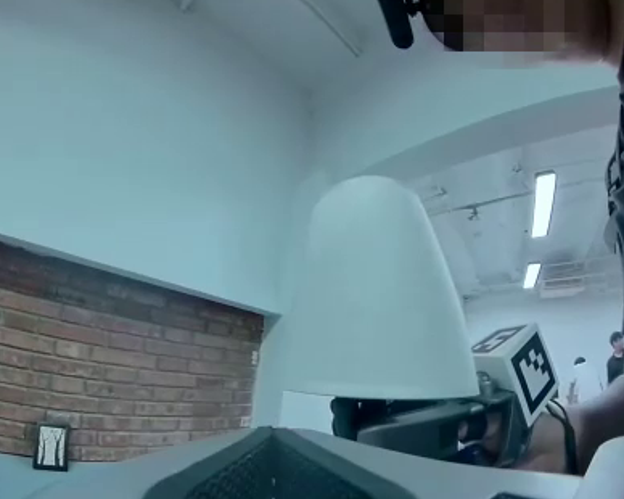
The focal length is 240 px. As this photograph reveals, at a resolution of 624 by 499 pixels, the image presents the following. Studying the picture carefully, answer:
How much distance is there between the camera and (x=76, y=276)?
59.0 cm

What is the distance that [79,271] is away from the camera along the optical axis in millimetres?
602

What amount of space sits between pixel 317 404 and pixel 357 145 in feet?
4.479

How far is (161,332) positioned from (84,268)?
0.369 metres

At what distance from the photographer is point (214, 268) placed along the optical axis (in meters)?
0.880

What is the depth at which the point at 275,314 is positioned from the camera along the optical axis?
1081 millimetres

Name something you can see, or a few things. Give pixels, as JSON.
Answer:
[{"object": "shade", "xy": [375, 295]}]

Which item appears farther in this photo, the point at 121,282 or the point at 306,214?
the point at 306,214

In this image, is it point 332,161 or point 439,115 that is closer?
point 439,115

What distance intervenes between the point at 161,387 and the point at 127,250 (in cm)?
51.8

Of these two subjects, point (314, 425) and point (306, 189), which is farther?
point (306, 189)

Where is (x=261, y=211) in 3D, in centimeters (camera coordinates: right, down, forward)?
(-23.7, -18.5, 116.0)

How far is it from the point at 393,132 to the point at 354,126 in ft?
0.964

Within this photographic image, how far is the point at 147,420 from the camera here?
1.955 feet

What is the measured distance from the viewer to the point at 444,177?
8.471 ft

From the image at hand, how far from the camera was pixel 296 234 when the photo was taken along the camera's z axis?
1.196m

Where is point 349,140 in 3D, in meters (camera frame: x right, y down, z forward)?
(0.224, -0.628, 1.417)

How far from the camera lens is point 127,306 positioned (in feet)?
2.281
